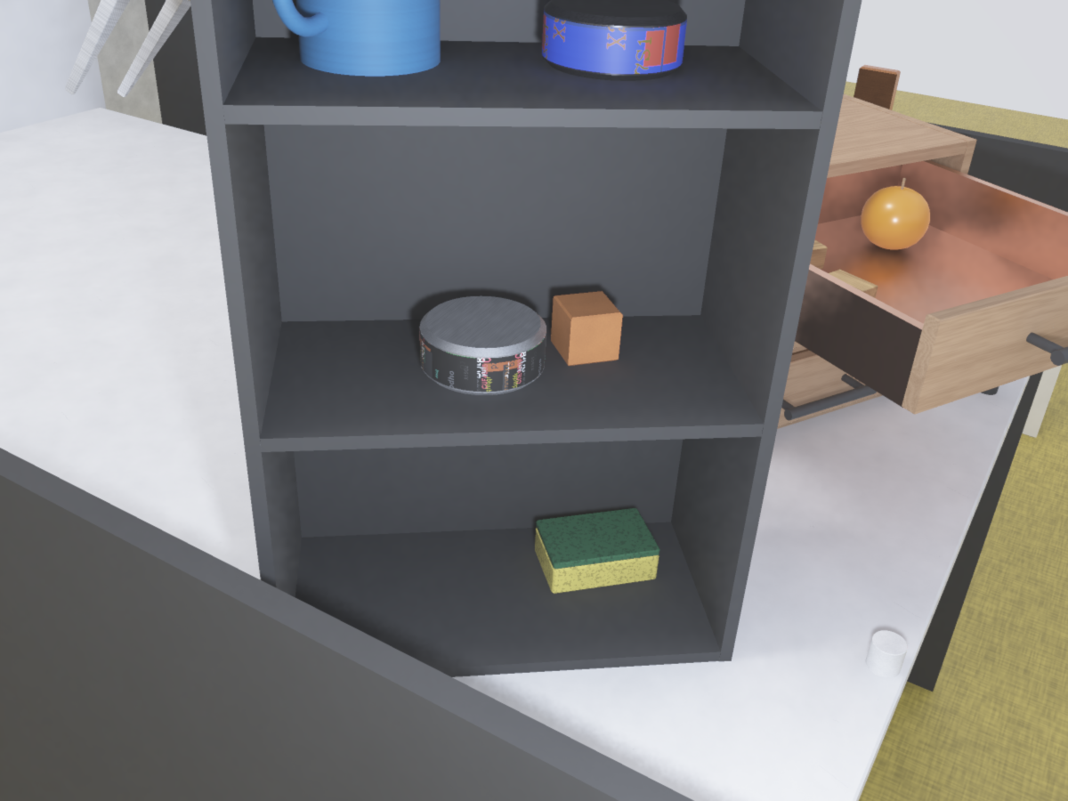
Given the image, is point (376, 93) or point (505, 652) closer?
point (376, 93)

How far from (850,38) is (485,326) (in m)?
0.282

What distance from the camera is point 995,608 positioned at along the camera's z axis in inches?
72.89

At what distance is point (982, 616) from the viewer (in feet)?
6.009

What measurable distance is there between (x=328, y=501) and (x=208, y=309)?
483mm

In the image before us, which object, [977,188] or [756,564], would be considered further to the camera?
[977,188]

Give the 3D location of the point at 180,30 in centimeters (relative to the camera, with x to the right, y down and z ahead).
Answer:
(-66.2, -69.2, 192.8)

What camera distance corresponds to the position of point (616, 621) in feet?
2.579

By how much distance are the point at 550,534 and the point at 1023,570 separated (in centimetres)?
146.4

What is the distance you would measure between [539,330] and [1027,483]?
1854 millimetres

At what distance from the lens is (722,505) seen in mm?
750

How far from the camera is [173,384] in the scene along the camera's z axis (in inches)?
42.25

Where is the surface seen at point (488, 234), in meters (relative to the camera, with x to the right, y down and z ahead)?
(-0.033, -0.119, 0.736)

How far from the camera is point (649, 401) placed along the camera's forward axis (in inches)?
26.67

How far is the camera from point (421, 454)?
2.713 feet

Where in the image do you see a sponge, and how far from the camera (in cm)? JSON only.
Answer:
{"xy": [595, 550], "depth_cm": 80.8}

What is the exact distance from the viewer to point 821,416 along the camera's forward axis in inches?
42.43

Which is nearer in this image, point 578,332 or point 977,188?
point 578,332
